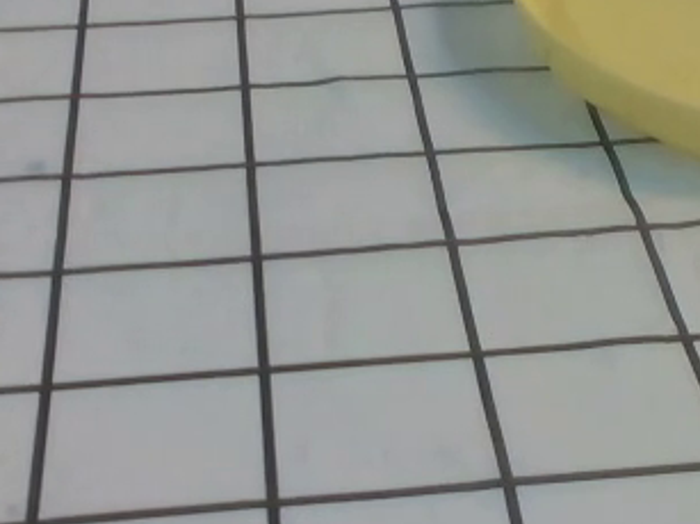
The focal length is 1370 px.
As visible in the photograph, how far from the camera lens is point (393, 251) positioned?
344 millimetres

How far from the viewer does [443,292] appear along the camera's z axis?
332mm

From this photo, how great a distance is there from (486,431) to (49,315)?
0.111 meters

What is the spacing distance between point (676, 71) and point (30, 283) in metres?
0.193

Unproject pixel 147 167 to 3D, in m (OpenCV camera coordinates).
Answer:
(-0.055, -0.026, 0.378)

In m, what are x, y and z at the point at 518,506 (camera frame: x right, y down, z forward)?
(0.034, 0.050, 0.278)

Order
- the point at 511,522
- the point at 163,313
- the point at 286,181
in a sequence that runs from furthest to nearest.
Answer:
the point at 286,181, the point at 163,313, the point at 511,522

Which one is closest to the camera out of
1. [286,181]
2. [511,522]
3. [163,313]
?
[511,522]

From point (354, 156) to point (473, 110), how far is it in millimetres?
40

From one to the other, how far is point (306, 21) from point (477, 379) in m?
0.170

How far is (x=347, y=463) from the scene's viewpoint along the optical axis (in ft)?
0.950

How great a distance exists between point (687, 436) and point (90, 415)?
130mm

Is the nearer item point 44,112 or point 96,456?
point 96,456

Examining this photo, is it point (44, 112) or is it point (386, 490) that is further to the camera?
point (44, 112)

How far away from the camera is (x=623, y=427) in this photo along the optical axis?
0.965 feet

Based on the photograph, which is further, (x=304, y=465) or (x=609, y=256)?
(x=609, y=256)

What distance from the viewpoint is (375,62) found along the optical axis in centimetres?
41.6

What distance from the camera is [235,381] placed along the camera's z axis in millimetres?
310

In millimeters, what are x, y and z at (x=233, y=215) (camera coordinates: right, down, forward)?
(-30, -12, 359)

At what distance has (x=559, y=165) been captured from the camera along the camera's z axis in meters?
0.371

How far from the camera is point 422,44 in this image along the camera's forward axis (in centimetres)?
42.3

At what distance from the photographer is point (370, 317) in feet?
1.068

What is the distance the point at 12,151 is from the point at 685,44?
0.198 m
